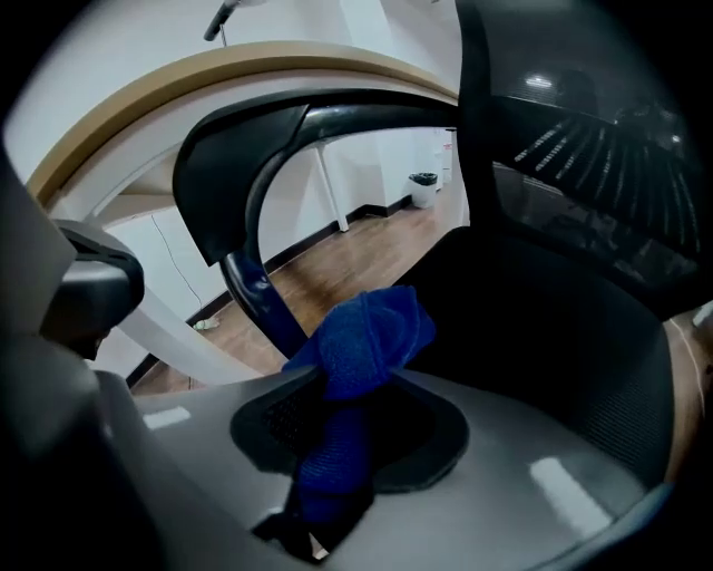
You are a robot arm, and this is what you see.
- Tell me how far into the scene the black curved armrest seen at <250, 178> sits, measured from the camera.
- 7.8 centimeters
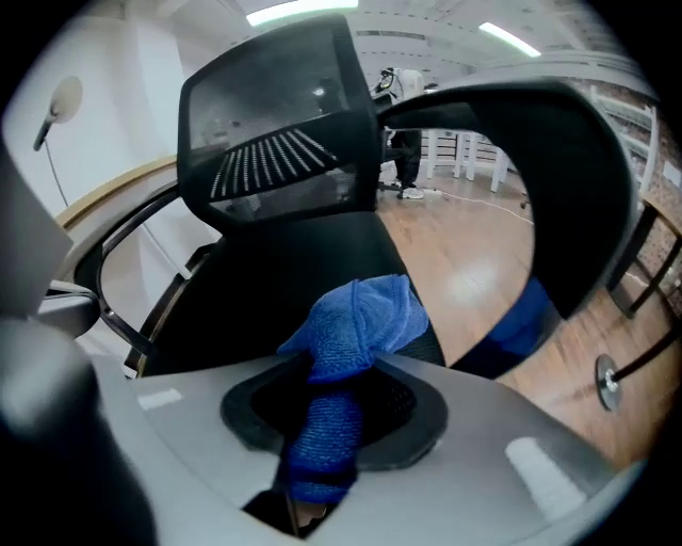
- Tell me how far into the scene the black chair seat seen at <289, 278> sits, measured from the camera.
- 27.1 centimeters
